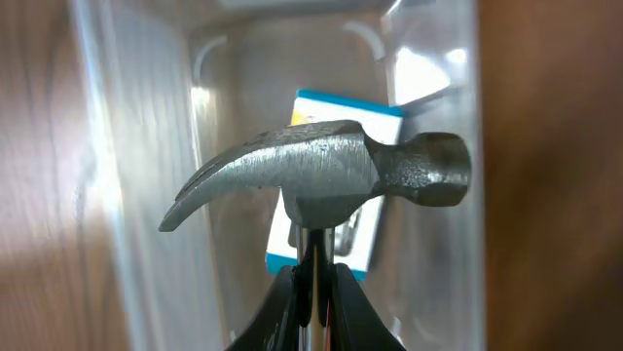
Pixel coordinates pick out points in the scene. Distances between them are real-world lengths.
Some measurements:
(1) Could you work out the distance between the spot at pixel <467, 213> and the spot at pixel <311, 19>?
Solution: 0.195 m.
(2) What's the distance from my viewpoint to the spot at pixel <467, 213>?
Solution: 0.254 m.
(3) How far off is the spot at pixel <611, 129> from whoever took this picture?
Solution: 0.244 m.
